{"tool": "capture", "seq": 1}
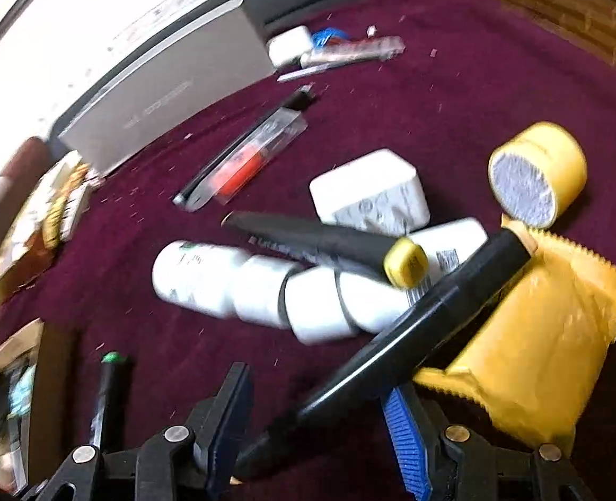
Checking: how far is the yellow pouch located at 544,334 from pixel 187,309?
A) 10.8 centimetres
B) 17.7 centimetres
B)
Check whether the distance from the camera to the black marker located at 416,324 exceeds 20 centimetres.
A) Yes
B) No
B)
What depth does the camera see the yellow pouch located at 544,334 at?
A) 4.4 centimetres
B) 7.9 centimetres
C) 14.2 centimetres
B)
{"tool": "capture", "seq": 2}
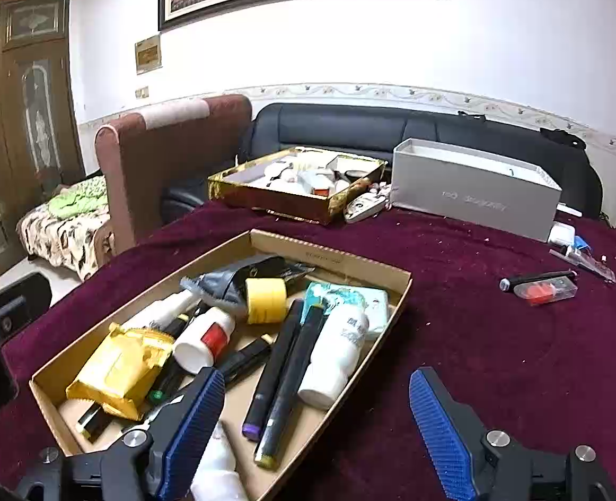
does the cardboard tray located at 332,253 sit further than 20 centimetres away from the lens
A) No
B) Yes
B)
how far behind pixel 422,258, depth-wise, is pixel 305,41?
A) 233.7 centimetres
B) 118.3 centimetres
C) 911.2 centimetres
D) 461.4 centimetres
B)
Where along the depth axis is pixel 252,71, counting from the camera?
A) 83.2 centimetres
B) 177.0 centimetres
B)
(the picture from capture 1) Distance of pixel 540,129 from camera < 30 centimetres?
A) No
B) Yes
B)
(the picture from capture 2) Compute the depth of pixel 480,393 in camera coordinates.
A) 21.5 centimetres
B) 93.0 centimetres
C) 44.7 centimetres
A)
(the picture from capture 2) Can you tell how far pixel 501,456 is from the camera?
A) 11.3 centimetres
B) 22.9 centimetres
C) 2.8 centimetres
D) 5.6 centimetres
D)
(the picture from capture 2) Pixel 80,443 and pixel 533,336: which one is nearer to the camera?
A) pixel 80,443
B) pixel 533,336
A)
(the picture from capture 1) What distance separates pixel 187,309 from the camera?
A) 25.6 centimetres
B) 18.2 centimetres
B)
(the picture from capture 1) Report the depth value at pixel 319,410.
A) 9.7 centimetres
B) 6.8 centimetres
A)
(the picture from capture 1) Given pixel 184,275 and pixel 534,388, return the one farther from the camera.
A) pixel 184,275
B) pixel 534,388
A)
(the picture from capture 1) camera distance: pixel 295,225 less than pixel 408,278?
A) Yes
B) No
B)
